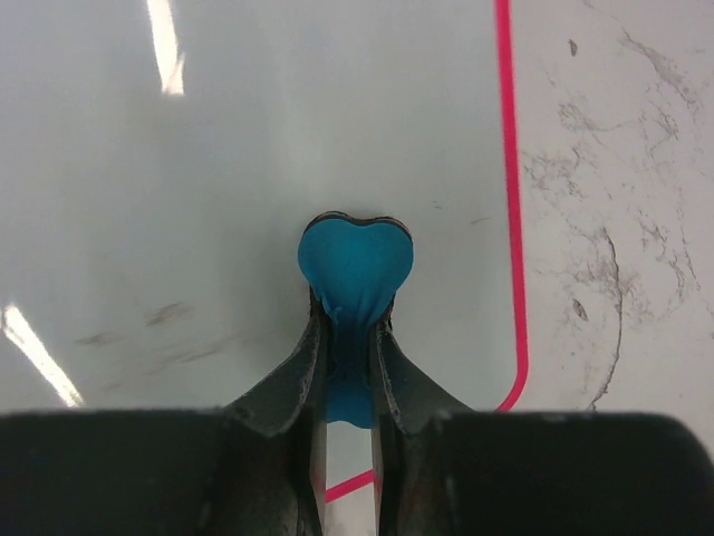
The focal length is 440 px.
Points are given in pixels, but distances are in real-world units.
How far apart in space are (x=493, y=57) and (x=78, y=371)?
0.28 meters

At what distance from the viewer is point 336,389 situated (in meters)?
0.14

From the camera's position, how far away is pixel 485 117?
0.27 meters

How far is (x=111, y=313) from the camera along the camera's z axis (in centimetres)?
16.6

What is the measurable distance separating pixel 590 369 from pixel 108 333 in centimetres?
23.7

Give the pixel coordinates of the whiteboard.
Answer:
(224, 168)

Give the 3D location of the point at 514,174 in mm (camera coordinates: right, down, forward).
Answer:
(95, -56, 259)

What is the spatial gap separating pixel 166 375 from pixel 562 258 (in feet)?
0.71

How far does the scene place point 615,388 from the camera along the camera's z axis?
0.24 meters

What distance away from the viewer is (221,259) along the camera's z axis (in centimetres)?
17.8

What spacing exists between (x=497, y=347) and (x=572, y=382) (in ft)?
0.15

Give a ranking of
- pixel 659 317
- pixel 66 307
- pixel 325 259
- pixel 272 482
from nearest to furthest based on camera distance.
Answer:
1. pixel 272 482
2. pixel 325 259
3. pixel 66 307
4. pixel 659 317

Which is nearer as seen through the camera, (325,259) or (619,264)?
(325,259)

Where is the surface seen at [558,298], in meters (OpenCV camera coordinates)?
(0.114, 0.017, 0.244)

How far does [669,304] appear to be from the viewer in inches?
9.96

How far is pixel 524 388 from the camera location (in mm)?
230

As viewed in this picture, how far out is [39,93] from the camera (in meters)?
0.15

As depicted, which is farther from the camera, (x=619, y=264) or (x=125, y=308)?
(x=619, y=264)

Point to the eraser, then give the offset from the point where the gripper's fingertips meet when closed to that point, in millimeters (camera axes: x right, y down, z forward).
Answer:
[355,269], offset (2, -21, -15)
